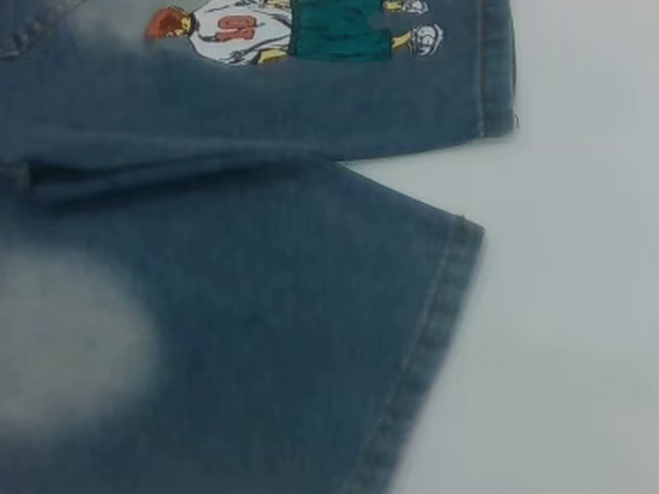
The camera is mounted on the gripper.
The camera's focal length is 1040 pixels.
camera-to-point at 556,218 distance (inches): 19.7
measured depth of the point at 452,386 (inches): 17.7
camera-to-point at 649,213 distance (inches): 19.6
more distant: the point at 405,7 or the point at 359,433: point at 405,7
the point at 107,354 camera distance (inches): 18.6
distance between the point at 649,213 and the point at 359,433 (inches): 7.1
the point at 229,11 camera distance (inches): 23.8
